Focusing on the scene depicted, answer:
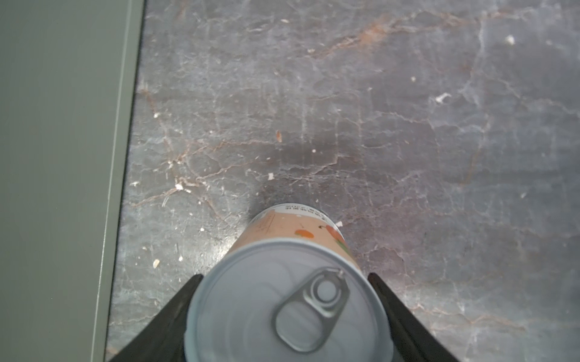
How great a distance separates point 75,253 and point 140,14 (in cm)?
15.4

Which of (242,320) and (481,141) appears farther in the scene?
(481,141)

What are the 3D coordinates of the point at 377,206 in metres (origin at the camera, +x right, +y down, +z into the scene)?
(0.058, 0.020, 0.128)

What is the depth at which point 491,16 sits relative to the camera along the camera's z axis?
117 millimetres

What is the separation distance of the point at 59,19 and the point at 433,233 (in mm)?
267

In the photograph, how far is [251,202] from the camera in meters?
0.135

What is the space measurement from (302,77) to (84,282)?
191mm

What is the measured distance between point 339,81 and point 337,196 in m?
0.067

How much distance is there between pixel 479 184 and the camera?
0.401ft

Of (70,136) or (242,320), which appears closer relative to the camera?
(242,320)

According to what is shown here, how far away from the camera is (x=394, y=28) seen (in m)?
0.122

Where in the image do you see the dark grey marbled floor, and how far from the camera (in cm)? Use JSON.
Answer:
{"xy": [408, 125], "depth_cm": 12.4}

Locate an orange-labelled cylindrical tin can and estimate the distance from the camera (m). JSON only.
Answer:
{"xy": [284, 301], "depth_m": 0.070}

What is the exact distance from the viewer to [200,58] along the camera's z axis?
5.25 inches

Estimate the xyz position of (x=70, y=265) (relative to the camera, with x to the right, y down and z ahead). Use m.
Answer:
(-0.142, 0.058, 0.135)

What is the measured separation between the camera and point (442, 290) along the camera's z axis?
0.127 m

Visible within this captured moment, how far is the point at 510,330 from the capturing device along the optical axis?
0.409 ft

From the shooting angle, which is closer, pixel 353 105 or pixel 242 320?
pixel 242 320

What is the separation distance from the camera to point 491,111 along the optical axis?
0.393 ft
